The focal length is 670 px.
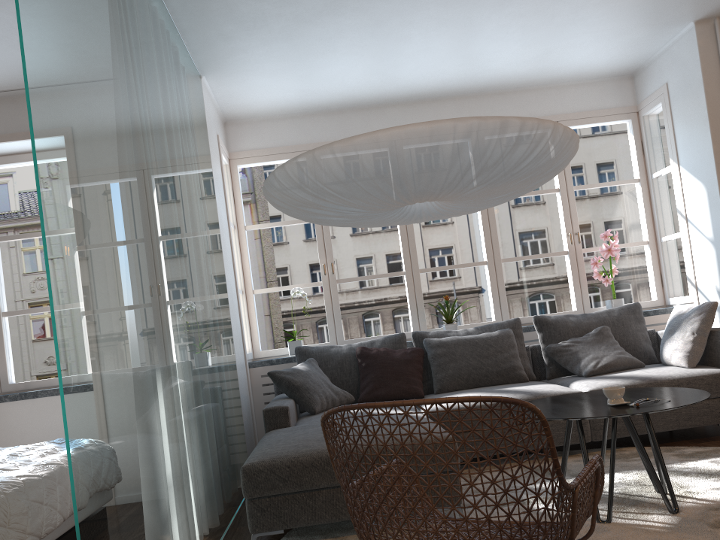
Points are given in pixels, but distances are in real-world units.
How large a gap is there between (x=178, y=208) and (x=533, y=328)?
304cm

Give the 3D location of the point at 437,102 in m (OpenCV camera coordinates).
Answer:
(0.65, -1.39, 5.66)

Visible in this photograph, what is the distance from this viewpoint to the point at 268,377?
504cm

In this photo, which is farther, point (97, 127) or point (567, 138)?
point (567, 138)

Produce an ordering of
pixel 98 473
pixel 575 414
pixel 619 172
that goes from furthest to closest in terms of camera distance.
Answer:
1. pixel 619 172
2. pixel 575 414
3. pixel 98 473

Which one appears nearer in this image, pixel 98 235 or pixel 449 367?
pixel 98 235

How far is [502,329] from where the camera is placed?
4873mm

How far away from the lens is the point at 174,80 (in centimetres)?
361

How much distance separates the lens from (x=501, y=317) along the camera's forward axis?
5488mm

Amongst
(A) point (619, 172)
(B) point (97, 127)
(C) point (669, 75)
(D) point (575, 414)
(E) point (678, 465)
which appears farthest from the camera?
(A) point (619, 172)

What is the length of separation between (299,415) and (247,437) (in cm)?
38

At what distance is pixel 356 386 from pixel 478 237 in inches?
2154

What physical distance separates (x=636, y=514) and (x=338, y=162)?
190 cm

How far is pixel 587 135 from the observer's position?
175 feet

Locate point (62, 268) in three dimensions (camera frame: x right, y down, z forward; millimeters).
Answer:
(-757, -2, 1698)

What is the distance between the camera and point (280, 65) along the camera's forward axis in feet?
15.1

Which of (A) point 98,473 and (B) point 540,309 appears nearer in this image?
(A) point 98,473

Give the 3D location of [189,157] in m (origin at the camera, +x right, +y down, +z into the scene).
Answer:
(-0.95, -0.62, 3.76)

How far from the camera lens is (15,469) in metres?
2.76

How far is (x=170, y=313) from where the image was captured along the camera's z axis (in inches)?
109

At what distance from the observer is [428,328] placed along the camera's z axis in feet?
194

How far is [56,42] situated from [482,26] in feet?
10.4

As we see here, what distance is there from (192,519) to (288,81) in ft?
10.8
